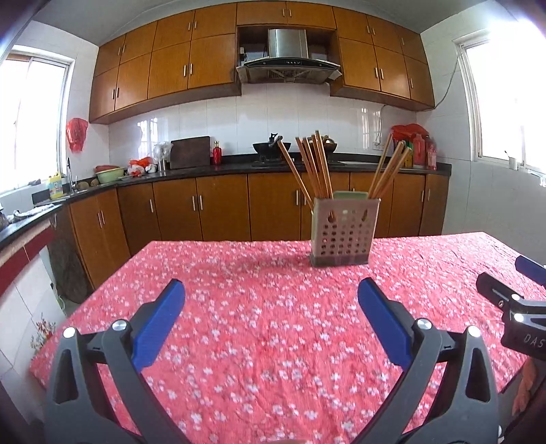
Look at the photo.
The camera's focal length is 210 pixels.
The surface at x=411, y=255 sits 429 mm from the camera.
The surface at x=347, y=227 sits 386 mm from the camera.
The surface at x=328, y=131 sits 1878 mm from the camera.
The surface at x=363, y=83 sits 1406 mm from the camera.
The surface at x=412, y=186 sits 1492 mm from the camera.
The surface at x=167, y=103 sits 1617 mm from the camera.
